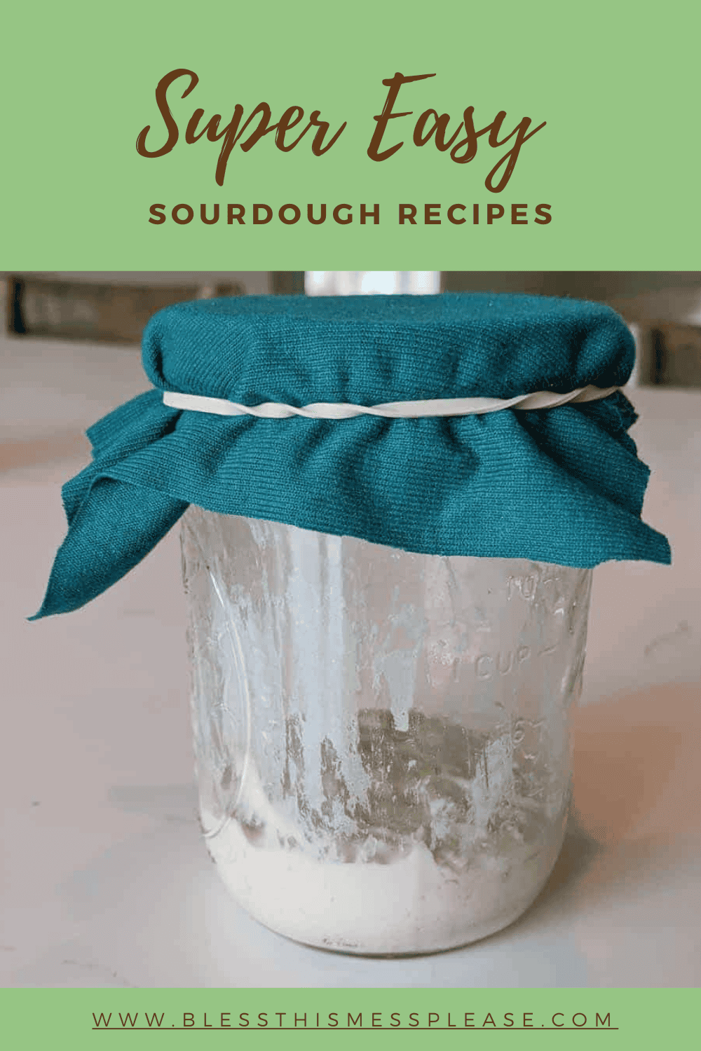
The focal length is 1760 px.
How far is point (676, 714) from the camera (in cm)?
48.8
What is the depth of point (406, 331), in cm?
33.1
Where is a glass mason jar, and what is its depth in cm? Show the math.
Location: (380, 731)
Endpoints: (273, 523), (481, 935)
Size in pixels = sqrt((481 - 273)^2 + (935 - 523)^2) = 462 px
Real size ≈ 9.8 cm
Depth = focal length * real size / size in pixels = 1760 * 9.8 / 462 = 37.3 cm
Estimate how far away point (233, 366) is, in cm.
34.4
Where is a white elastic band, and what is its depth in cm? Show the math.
Location: (383, 409)
Endpoints: (163, 403), (617, 387)
Size in pixels = sqrt((617 - 163)^2 + (403 - 387)^2) = 454 px
Real size ≈ 8.8 cm
Depth = focal length * real size / size in pixels = 1760 * 8.8 / 454 = 34.1 cm
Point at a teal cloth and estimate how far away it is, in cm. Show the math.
Location: (372, 457)
Endpoints: (94, 452), (635, 415)
Size in pixels = sqrt((635 - 94)^2 + (452 - 415)^2) = 542 px
Real size ≈ 10.4 cm
Depth = focal length * real size / size in pixels = 1760 * 10.4 / 542 = 33.8 cm
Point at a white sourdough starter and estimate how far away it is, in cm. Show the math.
Location: (375, 885)
Endpoints: (221, 876), (536, 895)
Size in pixels = sqrt((536 - 221)^2 + (895 - 876)^2) = 316 px
Real size ≈ 6.7 cm
Depth = focal length * real size / size in pixels = 1760 * 6.7 / 316 = 37.3 cm
